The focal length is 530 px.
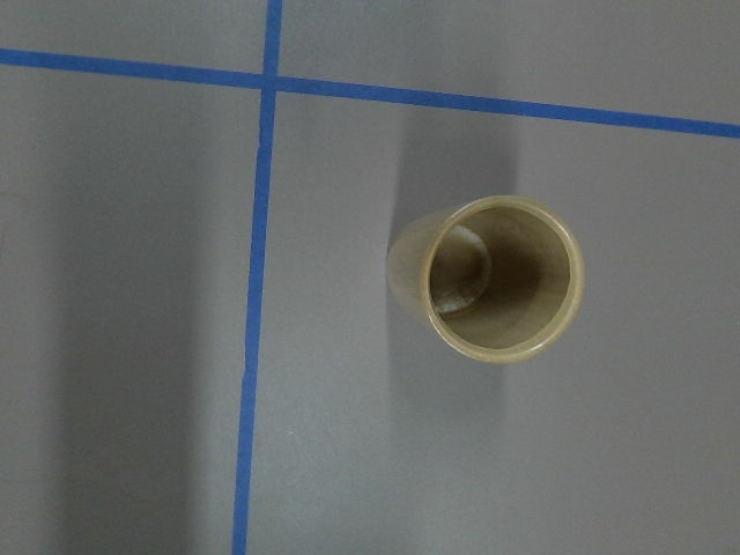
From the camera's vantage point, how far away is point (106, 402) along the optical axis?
37.0 centimetres

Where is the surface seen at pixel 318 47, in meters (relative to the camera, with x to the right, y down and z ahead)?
(-0.036, -0.157, 0.369)

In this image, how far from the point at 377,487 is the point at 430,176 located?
0.757 feet

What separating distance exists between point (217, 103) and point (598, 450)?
14.91 inches

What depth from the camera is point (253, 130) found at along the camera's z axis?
0.368 meters

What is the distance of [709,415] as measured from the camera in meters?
0.418

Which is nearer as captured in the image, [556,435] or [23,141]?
[23,141]

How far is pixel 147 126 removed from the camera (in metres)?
0.361

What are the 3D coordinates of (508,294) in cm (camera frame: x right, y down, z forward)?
(8.9, 1.2, 34.7)

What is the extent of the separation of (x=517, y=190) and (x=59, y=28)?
13.01 inches

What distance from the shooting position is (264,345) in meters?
0.379

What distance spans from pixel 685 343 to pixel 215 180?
37.1 cm

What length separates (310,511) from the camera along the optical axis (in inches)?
15.36

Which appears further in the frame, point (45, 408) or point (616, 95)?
point (616, 95)

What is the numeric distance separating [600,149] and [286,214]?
0.772 feet

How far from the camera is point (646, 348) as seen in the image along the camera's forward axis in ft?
1.342

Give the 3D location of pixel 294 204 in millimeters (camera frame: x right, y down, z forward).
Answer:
(-54, -50, 375)

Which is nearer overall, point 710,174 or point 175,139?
point 175,139

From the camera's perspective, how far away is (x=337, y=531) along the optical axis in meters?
0.393

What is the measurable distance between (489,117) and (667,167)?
14.2 centimetres

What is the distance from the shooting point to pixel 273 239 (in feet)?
1.229
